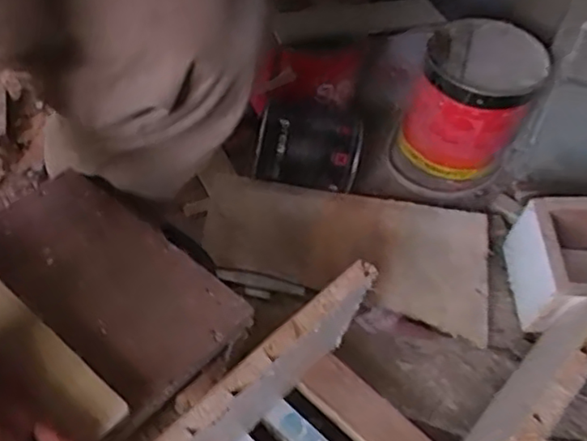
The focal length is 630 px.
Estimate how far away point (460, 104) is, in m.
0.787
